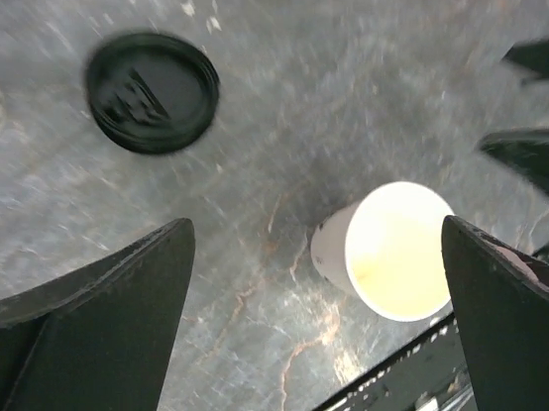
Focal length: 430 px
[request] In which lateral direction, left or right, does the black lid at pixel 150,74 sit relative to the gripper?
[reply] Left
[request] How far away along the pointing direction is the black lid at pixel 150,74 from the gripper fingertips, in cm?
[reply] 17.9 centimetres
